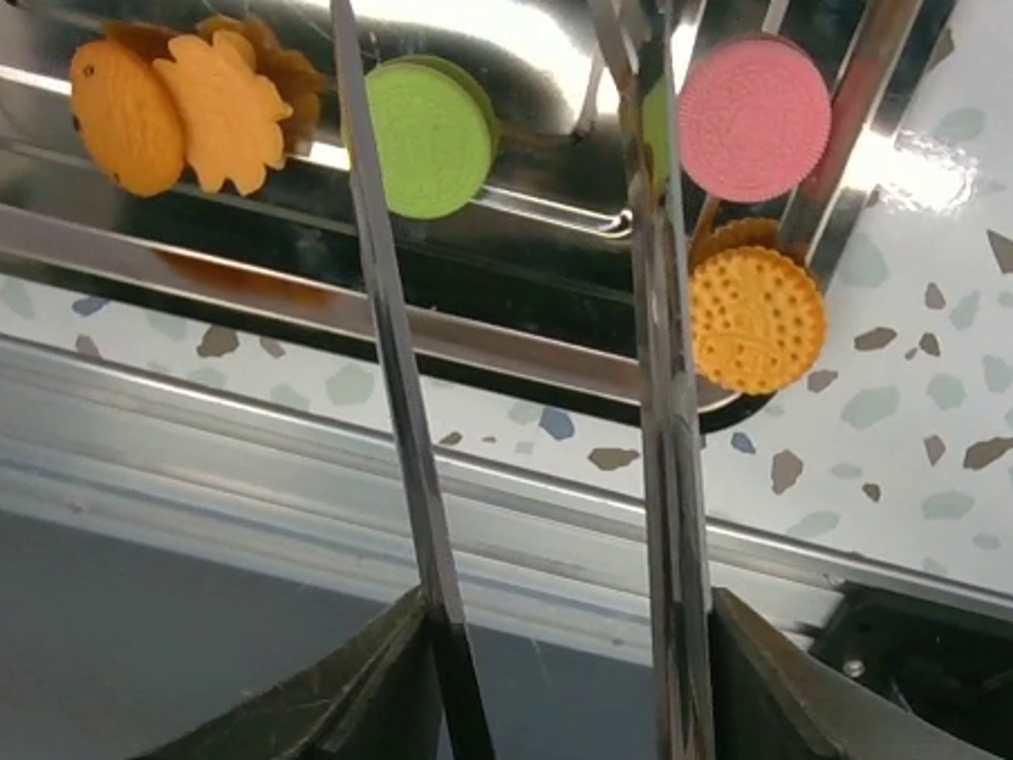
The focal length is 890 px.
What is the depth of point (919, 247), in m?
0.279
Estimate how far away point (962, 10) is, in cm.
23.6
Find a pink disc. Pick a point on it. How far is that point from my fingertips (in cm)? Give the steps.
Where the fingertips would meet: at (572, 608), depth: about 14.9 cm
Pink disc: at (754, 106), depth: about 24.8 cm
Ahead = object depth - fingertip depth = 24.8 - 14.9 = 9.9 cm
Right of the fingertips: about 5.1 cm
Down from the fingertips: about -13.0 cm
Straight-line distance = sqrt(ahead^2 + right^2 + down^2) = sqrt(9.9^2 + 5.1^2 + (-13.0)^2) = 17.1 cm
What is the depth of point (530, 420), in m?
0.334
